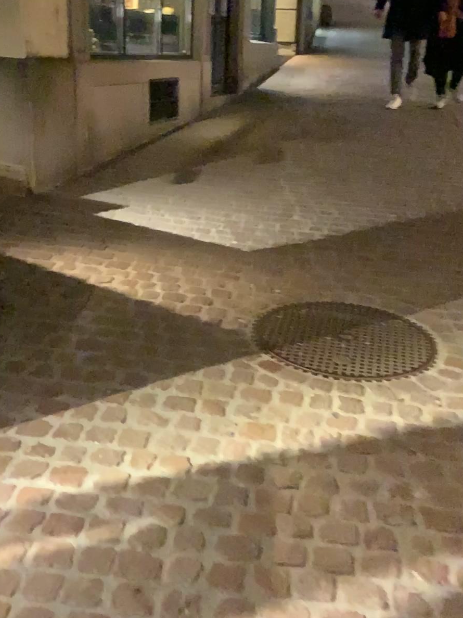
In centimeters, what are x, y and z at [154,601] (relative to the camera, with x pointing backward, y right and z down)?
(-182, -17, 65)

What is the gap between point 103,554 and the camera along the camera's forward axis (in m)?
1.96

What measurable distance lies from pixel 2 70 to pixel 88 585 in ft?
11.9

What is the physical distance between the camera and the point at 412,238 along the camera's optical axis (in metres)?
4.36

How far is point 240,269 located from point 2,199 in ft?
5.20

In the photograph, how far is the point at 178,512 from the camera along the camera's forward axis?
2128mm

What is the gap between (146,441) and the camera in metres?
2.42

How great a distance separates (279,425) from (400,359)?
2.22 ft

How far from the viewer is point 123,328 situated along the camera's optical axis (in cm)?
312

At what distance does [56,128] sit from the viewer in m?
4.96

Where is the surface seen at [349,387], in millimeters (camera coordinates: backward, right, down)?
(-2791, 398, 263)

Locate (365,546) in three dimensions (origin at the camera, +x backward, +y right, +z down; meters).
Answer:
(-2.03, 0.33, 0.58)

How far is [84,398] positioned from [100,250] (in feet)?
4.63

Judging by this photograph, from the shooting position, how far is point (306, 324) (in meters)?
3.25

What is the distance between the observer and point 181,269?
3.73 metres

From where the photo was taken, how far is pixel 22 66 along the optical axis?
187 inches

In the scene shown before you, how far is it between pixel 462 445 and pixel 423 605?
0.74m

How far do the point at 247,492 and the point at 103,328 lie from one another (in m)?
1.11
